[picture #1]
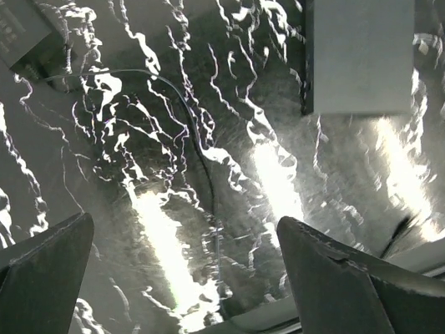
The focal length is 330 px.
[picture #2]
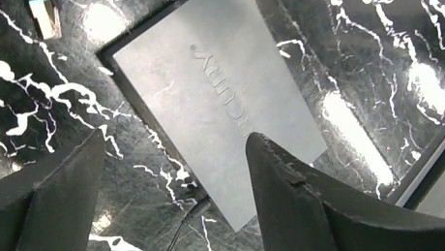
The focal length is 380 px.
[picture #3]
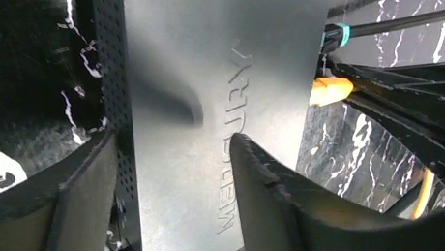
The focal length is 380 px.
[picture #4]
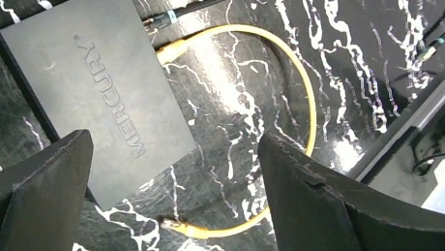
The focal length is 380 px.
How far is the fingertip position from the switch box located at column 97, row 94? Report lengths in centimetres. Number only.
15.5

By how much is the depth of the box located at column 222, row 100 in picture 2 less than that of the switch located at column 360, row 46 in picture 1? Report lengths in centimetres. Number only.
6.9

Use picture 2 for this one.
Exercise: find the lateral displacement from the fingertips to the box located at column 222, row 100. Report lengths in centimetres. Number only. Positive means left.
-3.0

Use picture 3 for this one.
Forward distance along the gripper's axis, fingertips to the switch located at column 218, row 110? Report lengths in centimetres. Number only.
1.2

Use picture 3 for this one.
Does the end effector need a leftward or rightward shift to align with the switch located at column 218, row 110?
right

